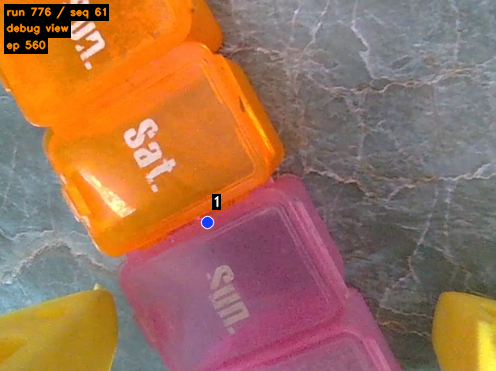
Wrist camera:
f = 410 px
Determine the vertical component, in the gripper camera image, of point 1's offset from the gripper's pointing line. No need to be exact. 0.03 m up
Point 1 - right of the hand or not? no
